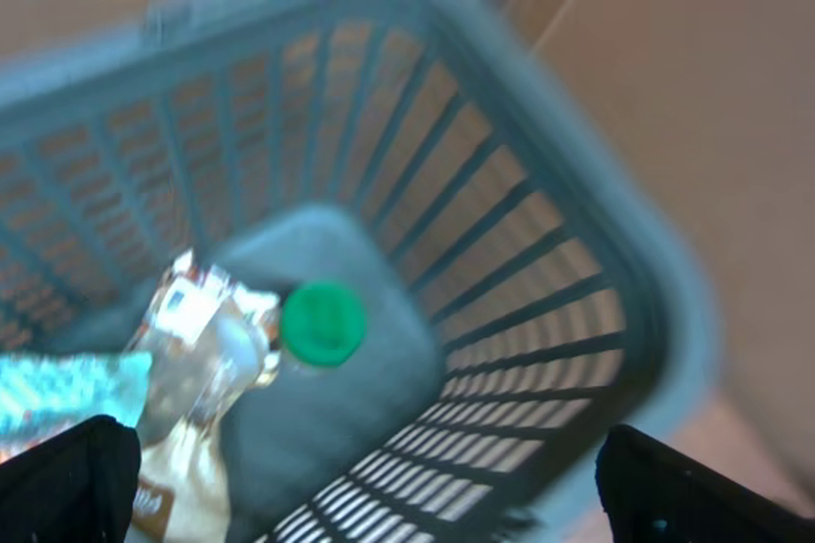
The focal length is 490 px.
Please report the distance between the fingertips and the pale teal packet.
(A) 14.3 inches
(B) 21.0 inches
(A)
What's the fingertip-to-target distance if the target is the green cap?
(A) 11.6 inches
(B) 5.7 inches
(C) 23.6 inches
(A)
